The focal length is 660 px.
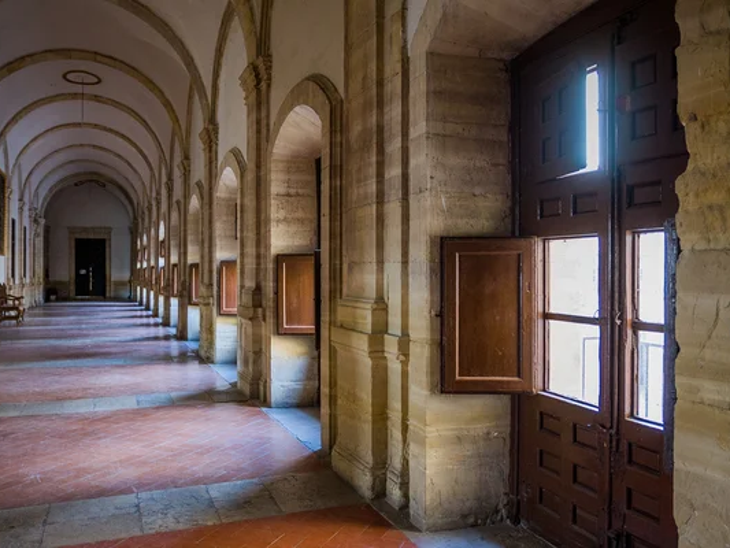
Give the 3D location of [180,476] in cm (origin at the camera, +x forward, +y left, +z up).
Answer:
(567, 159, -174)

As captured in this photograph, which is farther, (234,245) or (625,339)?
(234,245)

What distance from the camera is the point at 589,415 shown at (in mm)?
3895

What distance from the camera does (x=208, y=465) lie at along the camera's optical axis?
19.7 feet

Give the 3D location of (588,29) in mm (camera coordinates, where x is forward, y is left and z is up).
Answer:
(3889, -1335, 1462)

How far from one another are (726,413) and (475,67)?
2.96 m

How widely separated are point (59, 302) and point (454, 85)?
3816 cm

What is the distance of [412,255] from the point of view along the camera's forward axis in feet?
15.4

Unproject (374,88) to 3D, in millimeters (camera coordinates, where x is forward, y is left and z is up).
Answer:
(5121, -76, 1451)

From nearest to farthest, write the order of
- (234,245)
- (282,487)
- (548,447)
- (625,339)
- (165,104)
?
(625,339) → (548,447) → (282,487) → (234,245) → (165,104)

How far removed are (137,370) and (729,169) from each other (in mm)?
10761

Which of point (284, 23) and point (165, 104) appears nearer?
point (284, 23)

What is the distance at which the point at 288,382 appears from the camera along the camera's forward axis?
834cm

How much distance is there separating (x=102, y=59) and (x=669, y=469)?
1623cm

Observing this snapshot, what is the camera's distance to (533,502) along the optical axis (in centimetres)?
447

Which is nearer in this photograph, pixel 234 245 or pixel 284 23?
pixel 284 23

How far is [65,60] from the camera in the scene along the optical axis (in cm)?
1675

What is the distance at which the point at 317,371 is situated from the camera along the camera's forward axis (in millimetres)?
8445

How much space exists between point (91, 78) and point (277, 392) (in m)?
13.6

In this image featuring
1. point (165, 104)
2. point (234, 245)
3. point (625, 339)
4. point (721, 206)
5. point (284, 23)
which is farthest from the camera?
point (165, 104)

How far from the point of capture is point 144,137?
75.2 ft

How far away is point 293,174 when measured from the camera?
823cm

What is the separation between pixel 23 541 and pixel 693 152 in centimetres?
452
